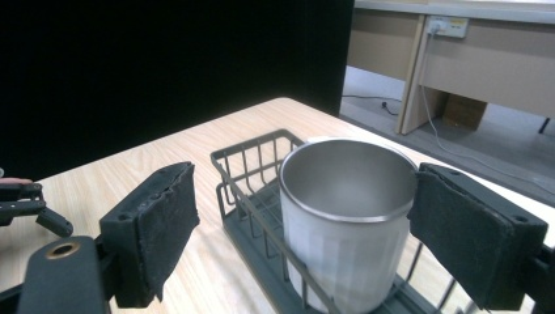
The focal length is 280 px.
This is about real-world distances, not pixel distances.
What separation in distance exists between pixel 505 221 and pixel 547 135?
2398 mm

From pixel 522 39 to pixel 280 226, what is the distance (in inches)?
61.40

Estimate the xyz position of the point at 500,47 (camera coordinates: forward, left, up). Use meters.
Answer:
(1.313, -1.045, 0.514)

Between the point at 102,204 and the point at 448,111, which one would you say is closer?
the point at 102,204

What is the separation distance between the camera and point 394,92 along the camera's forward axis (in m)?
2.41

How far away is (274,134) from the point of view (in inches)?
12.60

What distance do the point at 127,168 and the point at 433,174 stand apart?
1.523 feet

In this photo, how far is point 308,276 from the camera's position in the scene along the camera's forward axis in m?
0.17

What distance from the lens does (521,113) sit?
204.7 centimetres

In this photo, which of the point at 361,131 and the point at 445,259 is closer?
the point at 445,259

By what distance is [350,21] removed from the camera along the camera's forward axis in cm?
131.5

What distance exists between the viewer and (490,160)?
158.7cm

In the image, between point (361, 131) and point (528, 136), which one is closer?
point (361, 131)

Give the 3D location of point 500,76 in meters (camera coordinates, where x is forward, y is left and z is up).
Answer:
(1.355, -1.080, 0.392)

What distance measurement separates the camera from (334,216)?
147 mm

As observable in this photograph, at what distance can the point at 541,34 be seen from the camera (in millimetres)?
1203

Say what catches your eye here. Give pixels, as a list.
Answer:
- metal cup [347,216]
- basket [253,196]

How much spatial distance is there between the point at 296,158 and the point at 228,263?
0.16 metres
